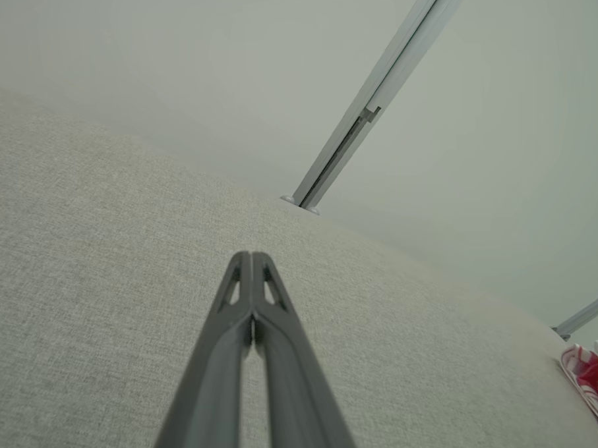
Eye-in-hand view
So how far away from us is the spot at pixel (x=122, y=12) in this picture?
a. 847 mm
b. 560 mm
b

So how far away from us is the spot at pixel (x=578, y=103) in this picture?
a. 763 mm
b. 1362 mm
a

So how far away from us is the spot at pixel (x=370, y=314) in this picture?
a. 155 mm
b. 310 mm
b

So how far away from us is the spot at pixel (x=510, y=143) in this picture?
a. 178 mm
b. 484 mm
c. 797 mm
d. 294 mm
c

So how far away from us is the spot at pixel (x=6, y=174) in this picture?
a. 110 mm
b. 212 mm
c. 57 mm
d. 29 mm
b

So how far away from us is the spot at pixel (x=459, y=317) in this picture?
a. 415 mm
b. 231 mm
a

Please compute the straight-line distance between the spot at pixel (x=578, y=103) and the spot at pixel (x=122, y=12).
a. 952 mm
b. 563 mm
a

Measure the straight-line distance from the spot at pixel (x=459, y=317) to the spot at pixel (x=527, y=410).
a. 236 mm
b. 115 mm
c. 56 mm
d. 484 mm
b

